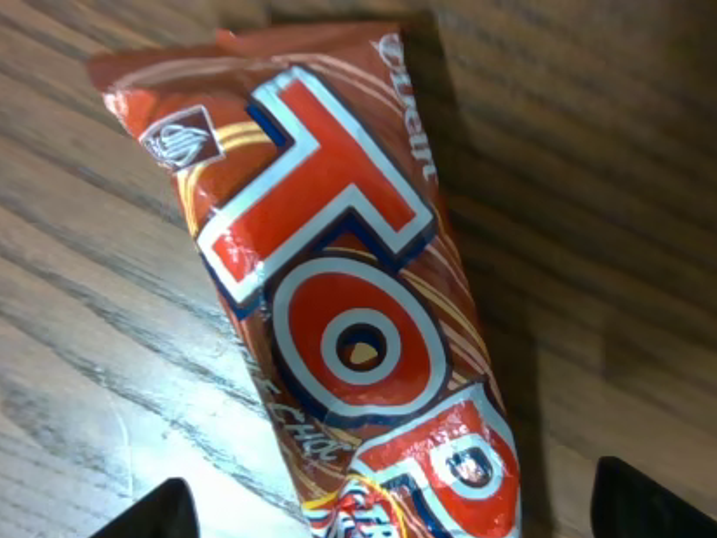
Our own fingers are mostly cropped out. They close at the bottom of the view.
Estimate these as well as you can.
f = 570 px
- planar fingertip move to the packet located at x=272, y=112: Left: 2 cm and up: 6 cm.
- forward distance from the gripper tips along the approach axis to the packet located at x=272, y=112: 2 cm.
